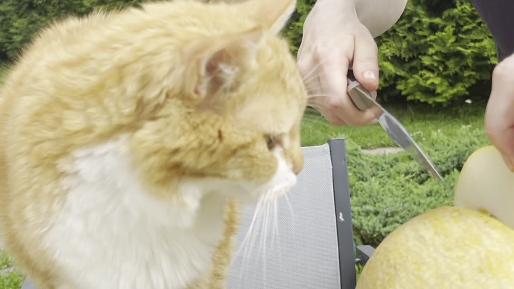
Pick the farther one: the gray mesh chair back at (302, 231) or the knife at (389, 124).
gray mesh chair back
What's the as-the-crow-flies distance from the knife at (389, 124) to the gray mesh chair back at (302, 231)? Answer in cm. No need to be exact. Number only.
32
